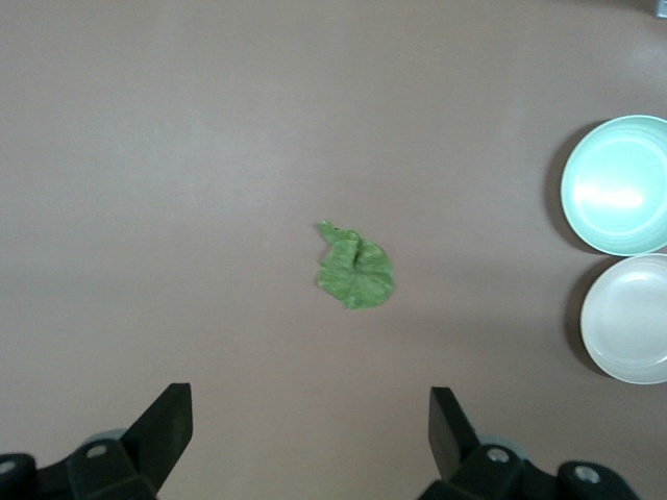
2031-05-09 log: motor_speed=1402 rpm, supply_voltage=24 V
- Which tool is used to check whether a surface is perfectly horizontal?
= A spirit level
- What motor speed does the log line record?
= The log line records a motor speed of 1402 rpm.
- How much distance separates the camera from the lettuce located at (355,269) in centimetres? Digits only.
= 61
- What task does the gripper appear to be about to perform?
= Possibly picking up the leaf
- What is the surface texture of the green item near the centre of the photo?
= Its surface is wrinkled and creased.
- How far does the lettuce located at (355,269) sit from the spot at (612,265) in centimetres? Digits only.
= 39
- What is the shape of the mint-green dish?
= The mint-green dish is round.
